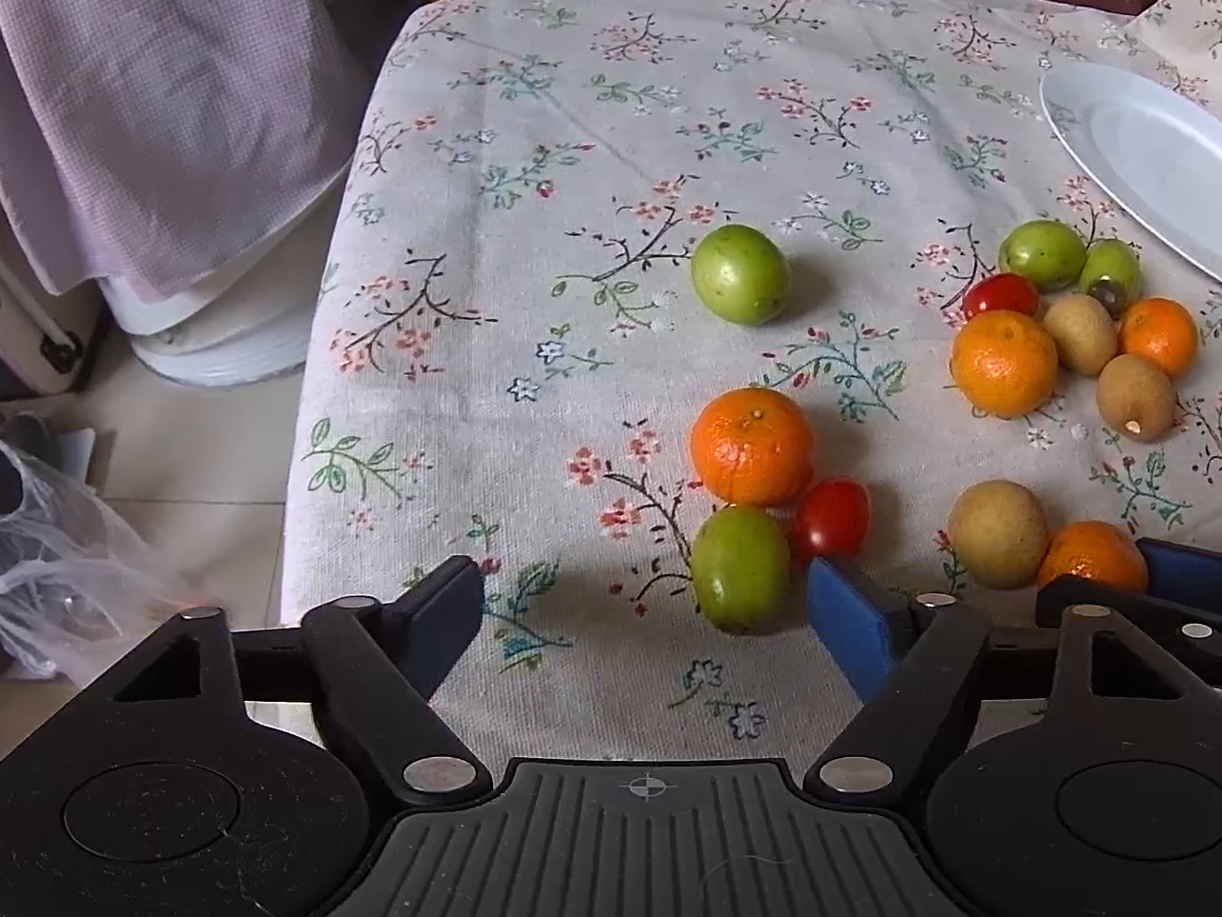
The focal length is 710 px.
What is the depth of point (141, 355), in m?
0.61
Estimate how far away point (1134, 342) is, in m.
0.21
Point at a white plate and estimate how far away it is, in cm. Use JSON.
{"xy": [1173, 166], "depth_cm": 30.4}
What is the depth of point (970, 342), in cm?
20.1
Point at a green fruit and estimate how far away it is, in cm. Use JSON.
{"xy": [740, 272], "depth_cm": 21.2}
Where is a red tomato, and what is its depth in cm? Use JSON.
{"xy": [830, 527], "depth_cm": 17.0}
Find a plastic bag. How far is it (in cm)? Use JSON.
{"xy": [64, 578], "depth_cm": 32.0}
